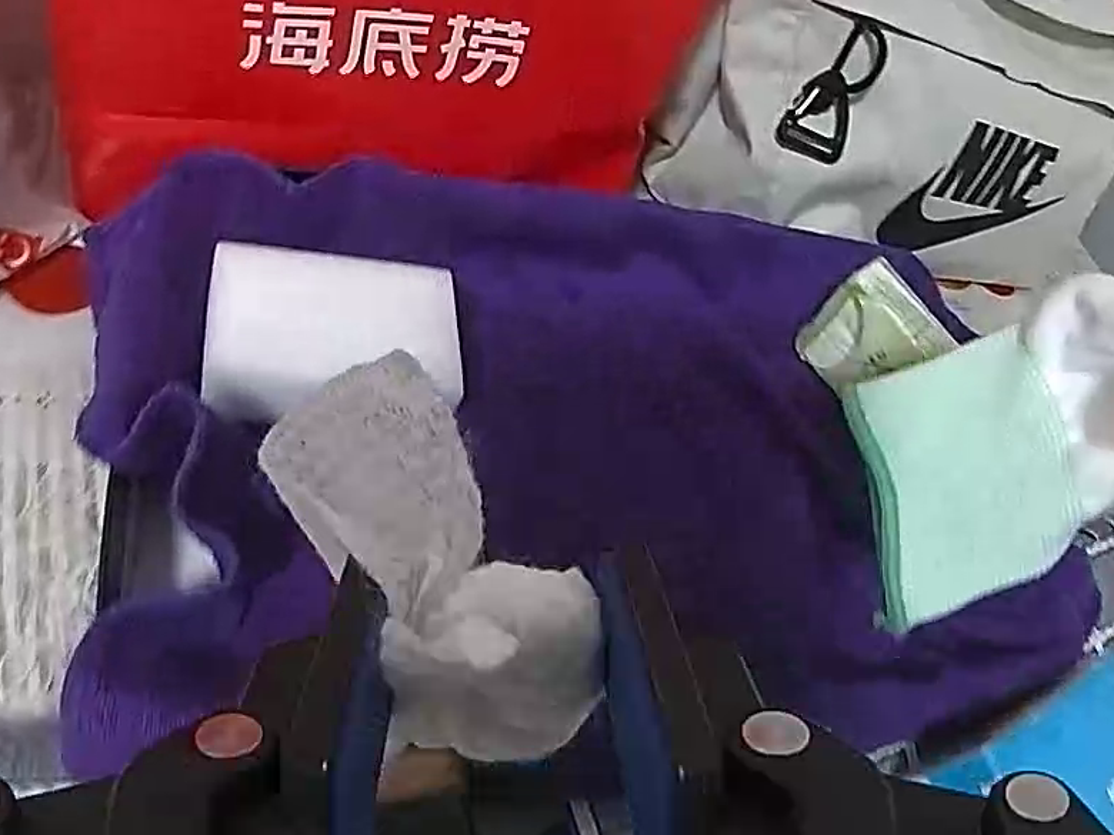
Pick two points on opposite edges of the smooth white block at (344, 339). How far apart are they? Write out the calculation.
True size: about 8.0 cm
Endpoints: (204, 327), (460, 350)
Size in pixels = sqrt((460 - 204)^2 + (350 - 327)^2) = 257 px
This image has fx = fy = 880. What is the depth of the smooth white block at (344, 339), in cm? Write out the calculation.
Distance = focal length * true size / size in pixels = 880 * 8.0 / 257 = 27.4 cm
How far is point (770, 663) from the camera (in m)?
0.262
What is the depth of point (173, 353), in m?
0.245
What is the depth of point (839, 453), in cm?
33.2
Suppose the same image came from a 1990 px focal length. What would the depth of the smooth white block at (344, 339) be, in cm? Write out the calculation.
Distance = focal length * true size / size in pixels = 1990 * 8.0 / 257 = 61.9 cm
